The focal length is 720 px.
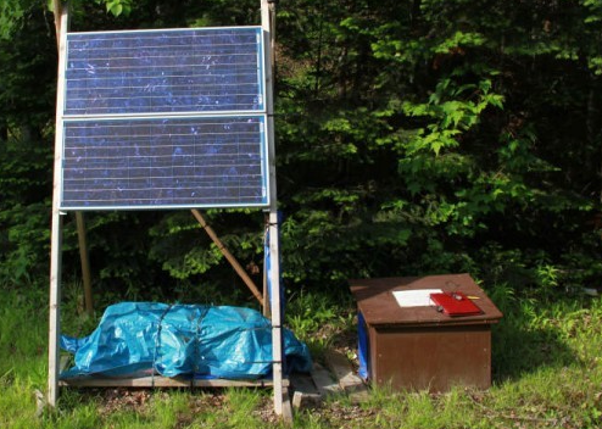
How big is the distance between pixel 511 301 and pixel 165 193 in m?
3.39

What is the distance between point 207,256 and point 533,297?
290 centimetres

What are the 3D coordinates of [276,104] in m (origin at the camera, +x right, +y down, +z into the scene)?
(-0.21, -0.94, 6.06)

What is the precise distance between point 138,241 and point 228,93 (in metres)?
2.46

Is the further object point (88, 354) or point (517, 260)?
point (517, 260)

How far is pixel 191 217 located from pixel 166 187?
5.64 ft

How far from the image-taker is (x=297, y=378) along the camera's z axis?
4.89 metres

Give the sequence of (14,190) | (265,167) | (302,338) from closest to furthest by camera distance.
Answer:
(265,167) → (302,338) → (14,190)

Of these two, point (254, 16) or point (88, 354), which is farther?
point (254, 16)

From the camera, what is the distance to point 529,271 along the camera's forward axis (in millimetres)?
6437

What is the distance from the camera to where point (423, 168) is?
5.87 metres

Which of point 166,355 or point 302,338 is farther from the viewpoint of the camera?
point 302,338

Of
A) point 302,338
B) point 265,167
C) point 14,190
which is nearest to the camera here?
point 265,167

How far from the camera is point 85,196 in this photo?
422cm

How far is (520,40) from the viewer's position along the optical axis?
224 inches

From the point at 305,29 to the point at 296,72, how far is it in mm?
509

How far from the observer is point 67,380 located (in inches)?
176

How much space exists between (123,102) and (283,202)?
2.19 meters

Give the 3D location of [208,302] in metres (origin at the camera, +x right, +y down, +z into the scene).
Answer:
(-0.79, 0.76, 6.19)

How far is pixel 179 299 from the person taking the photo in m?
6.30

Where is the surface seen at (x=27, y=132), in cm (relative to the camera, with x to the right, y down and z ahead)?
(-263, -79, 695)

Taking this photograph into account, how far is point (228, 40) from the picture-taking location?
440 centimetres

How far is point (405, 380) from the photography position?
15.1 feet
